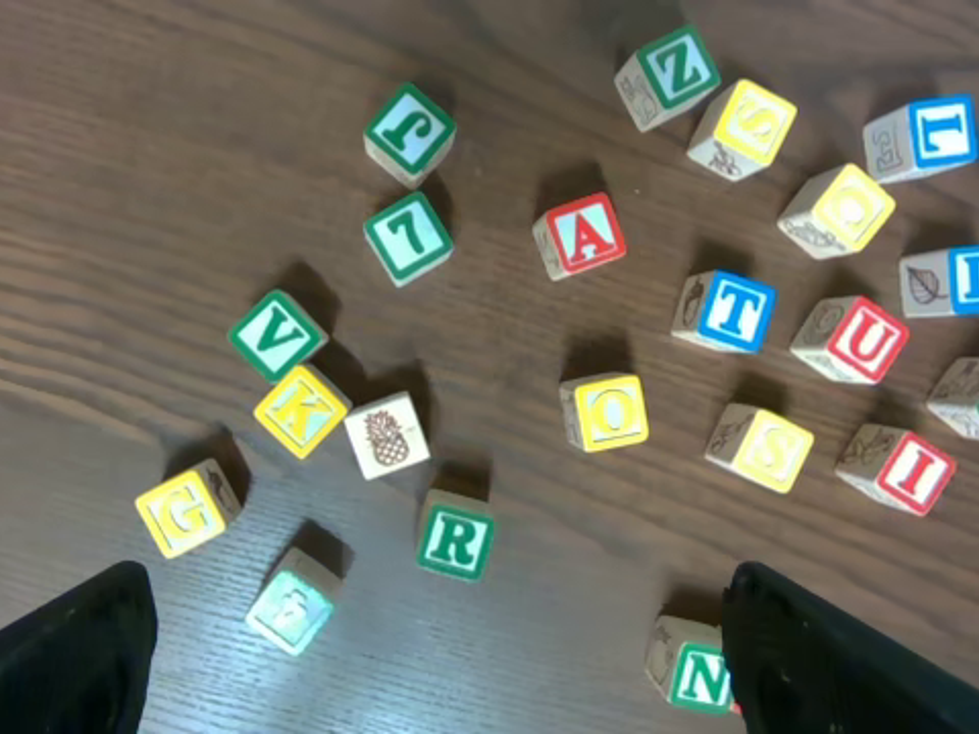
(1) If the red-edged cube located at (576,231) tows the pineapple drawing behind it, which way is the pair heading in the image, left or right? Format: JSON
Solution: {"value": "right"}
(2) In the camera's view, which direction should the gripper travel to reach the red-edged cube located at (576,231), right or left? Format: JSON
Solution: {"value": "right"}
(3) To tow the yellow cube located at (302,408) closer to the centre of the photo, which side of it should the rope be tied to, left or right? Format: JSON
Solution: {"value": "right"}
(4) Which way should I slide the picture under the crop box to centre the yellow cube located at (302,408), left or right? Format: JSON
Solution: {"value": "right"}
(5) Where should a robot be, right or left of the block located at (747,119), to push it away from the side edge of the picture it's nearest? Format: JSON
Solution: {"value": "right"}
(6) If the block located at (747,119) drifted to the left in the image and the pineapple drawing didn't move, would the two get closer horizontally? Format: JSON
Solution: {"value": "yes"}
